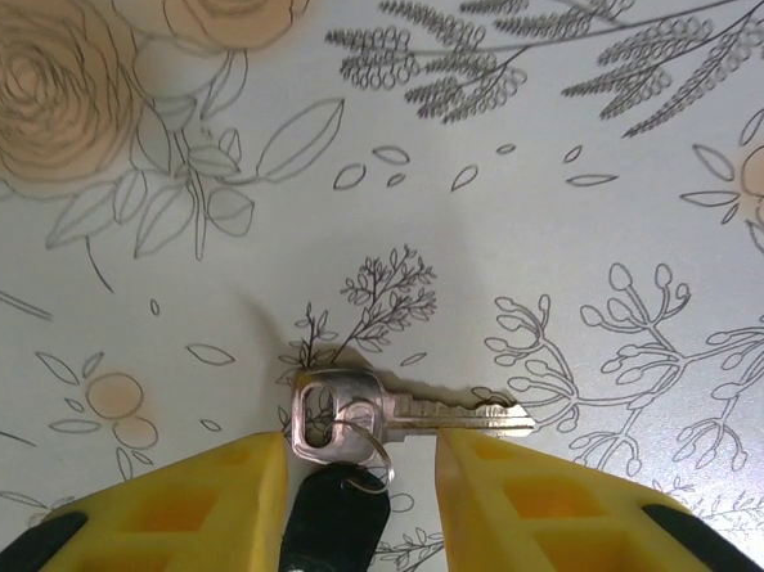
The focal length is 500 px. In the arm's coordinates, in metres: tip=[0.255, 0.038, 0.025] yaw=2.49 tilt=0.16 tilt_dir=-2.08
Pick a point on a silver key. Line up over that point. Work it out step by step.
Silver key: at (417, 409)
Spot straight below the gripper: (362, 407)
Error right in the image: about 0.011 m
Error up in the image: about 0.000 m
Image right, in the arm's axes = (cos(yaw), sin(yaw)) = (cos(2.49), sin(2.49)) = (-0.795, 0.606)
Image up, in the arm's axes = (-sin(yaw), cos(yaw)) = (-0.606, -0.795)
Move = error right * image right + error up * image up = 0.011 * (-0.795, 0.606) + 0.000 * (-0.606, -0.795) = (-0.009, 0.007) m
New position = tip + move = (0.255, 0.038) + (-0.009, 0.007) = (0.246, 0.045) m
Length of the move = sqrt((-0.009)^2 + 0.007^2) = 0.011 m
Lined up before the move (within 0.02 m)? 0.011 < 0.02, so yes
